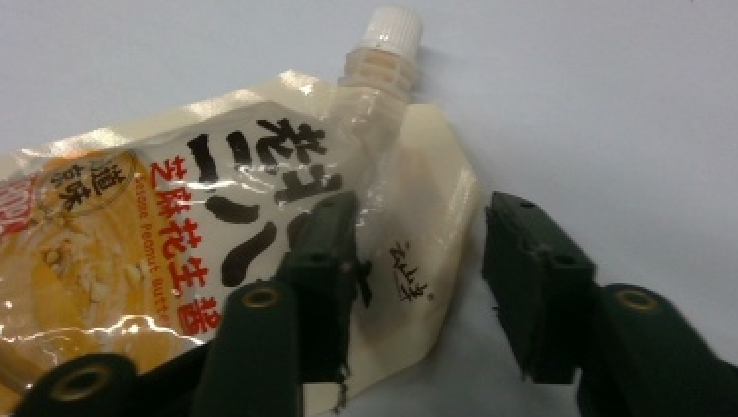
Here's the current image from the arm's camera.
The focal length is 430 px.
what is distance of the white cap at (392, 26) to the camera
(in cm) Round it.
13
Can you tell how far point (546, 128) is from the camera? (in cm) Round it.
13
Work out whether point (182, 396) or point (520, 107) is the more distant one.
point (520, 107)
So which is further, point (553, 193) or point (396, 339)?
point (553, 193)
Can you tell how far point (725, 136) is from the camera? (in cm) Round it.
12
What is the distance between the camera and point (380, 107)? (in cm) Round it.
12
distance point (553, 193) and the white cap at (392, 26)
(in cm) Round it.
7
